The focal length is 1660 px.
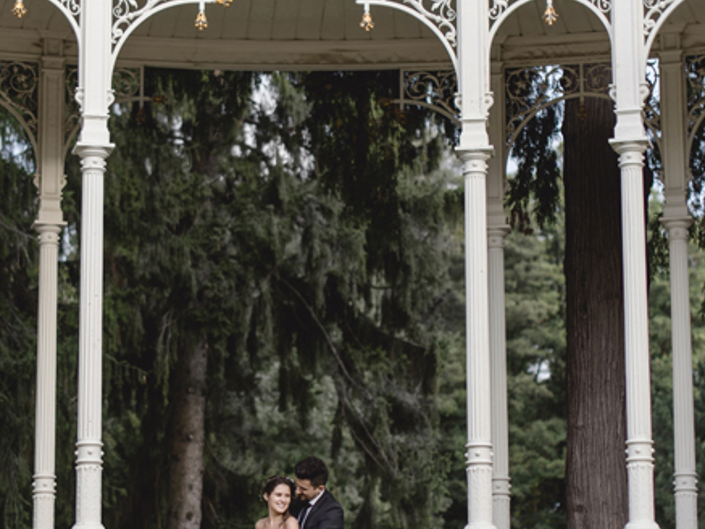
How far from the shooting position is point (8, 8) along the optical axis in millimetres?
11255

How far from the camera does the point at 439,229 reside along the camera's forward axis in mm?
21787

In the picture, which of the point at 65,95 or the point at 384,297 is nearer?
the point at 65,95

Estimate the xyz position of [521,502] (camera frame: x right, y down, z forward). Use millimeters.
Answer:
(3542, 4981, 34767)

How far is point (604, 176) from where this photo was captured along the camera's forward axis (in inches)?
490

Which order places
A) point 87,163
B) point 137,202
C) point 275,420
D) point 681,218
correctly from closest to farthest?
point 87,163
point 681,218
point 137,202
point 275,420

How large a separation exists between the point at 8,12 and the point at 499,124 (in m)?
3.45

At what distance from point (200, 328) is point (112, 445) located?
89.1 inches

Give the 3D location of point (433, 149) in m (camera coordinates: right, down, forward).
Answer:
(0.83, -1.19, 17.23)

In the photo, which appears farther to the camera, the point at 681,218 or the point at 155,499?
the point at 155,499

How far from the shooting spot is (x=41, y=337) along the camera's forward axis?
35.5 ft

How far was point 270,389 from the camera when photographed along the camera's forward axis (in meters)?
27.6

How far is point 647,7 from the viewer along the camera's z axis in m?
10.0

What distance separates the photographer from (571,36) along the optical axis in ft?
37.9

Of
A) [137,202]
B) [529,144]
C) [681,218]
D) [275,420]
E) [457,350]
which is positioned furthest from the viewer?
[457,350]

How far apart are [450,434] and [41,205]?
2226 centimetres

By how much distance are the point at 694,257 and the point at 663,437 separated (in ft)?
32.3

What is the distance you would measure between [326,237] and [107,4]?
401 inches

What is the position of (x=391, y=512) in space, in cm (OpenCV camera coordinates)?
(48, 308, 2057)

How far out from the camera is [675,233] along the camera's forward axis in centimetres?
1129

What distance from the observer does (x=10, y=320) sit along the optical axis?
18738 mm

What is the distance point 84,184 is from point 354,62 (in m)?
3.00

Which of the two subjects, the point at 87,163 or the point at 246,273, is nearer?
the point at 87,163
